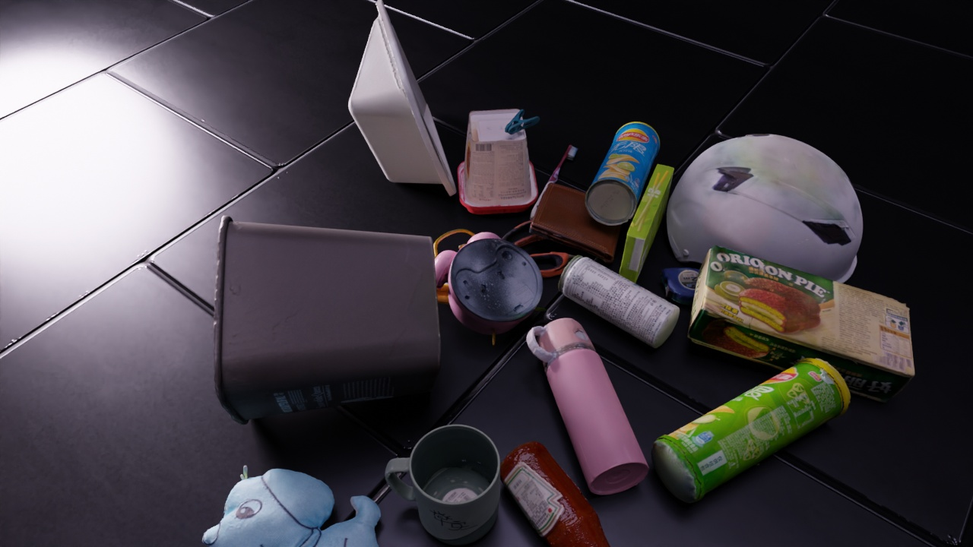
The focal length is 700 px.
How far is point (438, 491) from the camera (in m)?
0.640
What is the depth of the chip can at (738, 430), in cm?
74.0
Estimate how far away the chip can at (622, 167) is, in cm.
100.0
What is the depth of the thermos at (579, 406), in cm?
76.5
